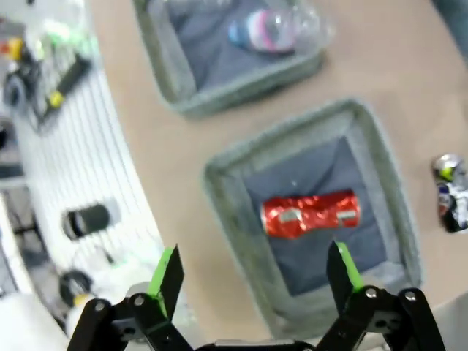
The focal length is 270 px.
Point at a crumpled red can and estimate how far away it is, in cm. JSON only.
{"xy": [311, 213], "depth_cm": 32.5}
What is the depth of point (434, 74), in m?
0.310
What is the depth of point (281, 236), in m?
0.346
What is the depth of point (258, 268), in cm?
38.7
